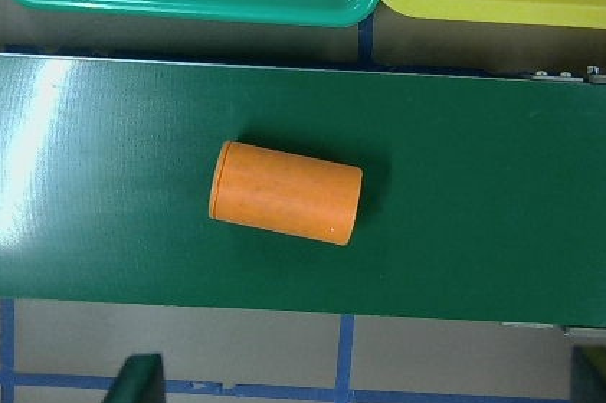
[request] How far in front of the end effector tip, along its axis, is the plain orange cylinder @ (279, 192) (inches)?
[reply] 8.4
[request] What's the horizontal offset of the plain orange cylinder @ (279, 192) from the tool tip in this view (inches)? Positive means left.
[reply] 1.2
